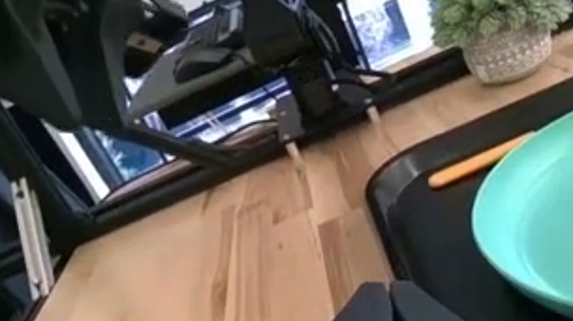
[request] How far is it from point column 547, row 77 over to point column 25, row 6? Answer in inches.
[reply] 20.5
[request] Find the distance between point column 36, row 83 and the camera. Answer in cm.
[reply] 27.6
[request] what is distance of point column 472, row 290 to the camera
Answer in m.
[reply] 0.374
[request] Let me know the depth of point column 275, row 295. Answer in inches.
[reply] 19.0
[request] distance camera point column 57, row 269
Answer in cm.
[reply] 77.5
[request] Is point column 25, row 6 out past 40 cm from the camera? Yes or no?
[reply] no
